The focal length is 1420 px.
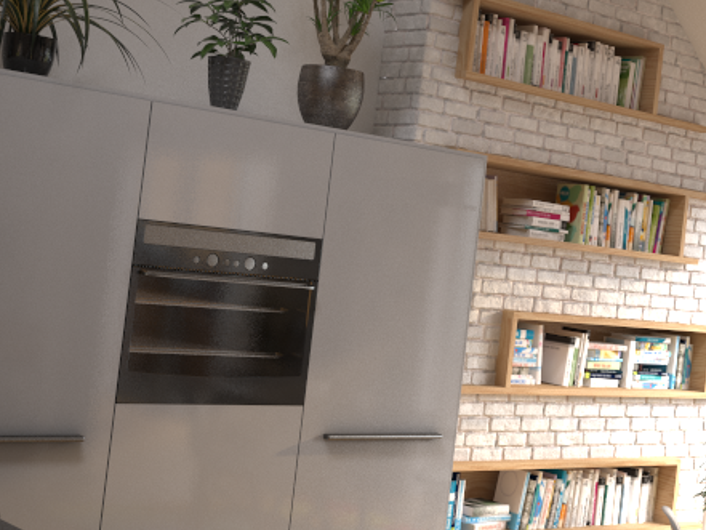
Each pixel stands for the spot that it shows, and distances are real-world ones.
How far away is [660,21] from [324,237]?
2.63 meters

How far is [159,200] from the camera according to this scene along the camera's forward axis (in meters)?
4.72

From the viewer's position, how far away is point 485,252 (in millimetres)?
6292

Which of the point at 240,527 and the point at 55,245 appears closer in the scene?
the point at 55,245

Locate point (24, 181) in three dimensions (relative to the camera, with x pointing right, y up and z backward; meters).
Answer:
(-0.99, 0.26, -4.44)

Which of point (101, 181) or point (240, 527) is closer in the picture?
point (101, 181)

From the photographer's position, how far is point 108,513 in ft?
15.5

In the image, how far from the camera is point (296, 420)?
16.8ft

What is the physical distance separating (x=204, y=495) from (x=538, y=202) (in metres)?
2.32

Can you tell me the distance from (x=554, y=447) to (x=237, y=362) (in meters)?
2.23

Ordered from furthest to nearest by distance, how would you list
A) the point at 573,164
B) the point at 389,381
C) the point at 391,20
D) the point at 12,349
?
the point at 573,164
the point at 391,20
the point at 389,381
the point at 12,349

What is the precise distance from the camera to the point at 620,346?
692 cm

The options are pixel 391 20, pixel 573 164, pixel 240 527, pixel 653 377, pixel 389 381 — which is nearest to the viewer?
pixel 240 527

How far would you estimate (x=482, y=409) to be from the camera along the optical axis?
6.35 m

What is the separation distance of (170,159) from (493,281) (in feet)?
6.76

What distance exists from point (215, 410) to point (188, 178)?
798 mm

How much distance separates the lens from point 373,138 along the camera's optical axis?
5.24 metres

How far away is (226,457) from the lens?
4.96m

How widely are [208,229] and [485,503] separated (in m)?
2.41

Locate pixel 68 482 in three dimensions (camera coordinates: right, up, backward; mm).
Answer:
(-888, -681, -4616)

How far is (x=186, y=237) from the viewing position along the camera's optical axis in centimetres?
480

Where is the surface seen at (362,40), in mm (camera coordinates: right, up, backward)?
(43, 972, -6142)

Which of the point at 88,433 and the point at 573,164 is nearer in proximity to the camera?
the point at 88,433
